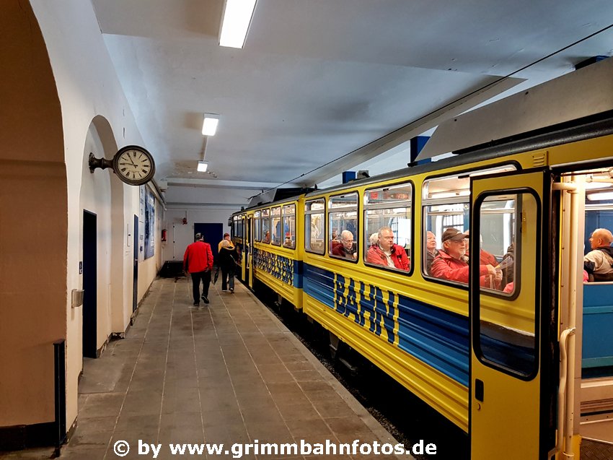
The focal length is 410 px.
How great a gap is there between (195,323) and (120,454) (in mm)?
4250

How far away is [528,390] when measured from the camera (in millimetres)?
2131

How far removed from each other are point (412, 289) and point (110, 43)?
157 inches

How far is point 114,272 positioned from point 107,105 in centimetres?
247

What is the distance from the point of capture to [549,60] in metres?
4.20

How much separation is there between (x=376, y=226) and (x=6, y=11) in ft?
10.9

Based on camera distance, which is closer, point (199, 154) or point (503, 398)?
point (503, 398)

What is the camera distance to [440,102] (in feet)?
20.6

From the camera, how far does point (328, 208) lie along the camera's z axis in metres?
5.60

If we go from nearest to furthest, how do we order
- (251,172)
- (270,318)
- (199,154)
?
(270,318)
(199,154)
(251,172)

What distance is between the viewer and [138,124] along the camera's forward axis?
754cm

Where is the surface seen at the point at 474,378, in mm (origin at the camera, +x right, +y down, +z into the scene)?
(1029, 903, 2510)

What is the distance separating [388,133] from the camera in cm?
823

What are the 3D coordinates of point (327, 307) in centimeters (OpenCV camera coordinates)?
(28, 106, 561)

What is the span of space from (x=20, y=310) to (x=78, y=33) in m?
2.09

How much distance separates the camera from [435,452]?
327cm

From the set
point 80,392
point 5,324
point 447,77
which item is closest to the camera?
point 5,324

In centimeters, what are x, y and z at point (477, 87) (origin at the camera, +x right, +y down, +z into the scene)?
(234, -196, 562)

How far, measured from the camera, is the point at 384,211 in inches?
163

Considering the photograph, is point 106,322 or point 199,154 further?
point 199,154

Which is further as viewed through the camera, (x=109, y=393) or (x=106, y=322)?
(x=106, y=322)

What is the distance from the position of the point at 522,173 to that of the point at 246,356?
13.8 feet

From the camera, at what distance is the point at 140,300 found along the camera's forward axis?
9.08m
